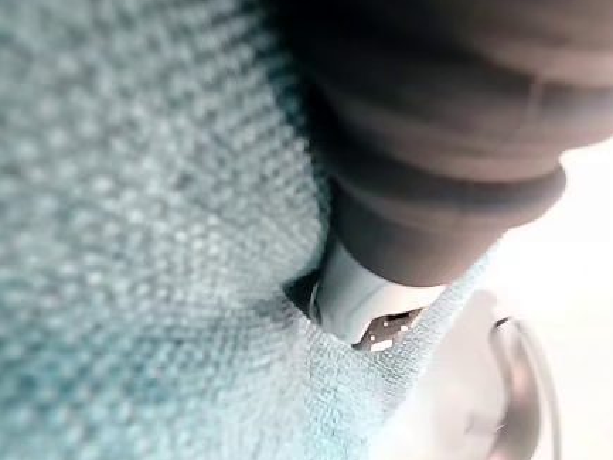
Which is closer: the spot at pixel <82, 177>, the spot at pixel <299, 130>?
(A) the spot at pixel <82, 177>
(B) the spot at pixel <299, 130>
(A)
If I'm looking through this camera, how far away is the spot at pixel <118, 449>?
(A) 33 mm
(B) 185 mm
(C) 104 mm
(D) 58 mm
(D)
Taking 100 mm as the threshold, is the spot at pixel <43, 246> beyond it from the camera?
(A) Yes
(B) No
(B)
